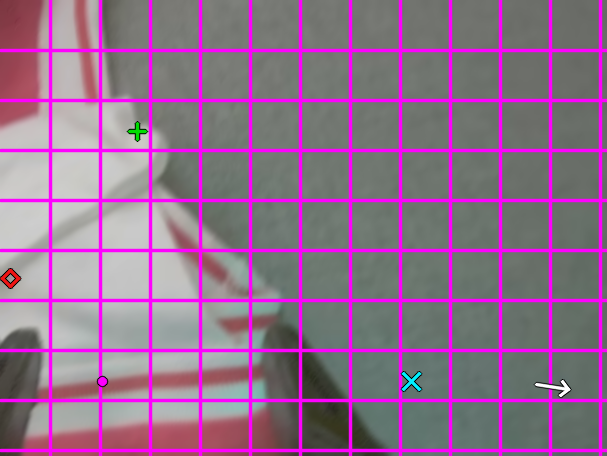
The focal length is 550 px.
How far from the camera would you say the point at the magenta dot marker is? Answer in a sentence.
The depth is 12.3 cm.

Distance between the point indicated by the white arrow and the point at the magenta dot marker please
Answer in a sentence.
The distance is about 11.2 cm.

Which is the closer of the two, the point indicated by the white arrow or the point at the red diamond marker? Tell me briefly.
The point at the red diamond marker.

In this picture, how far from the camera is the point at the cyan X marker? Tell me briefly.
About 14.4 cm.

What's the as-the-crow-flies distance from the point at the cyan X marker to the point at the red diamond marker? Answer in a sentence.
It comes to 10.3 cm.

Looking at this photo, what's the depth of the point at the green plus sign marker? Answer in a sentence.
It's about 13.8 cm away.

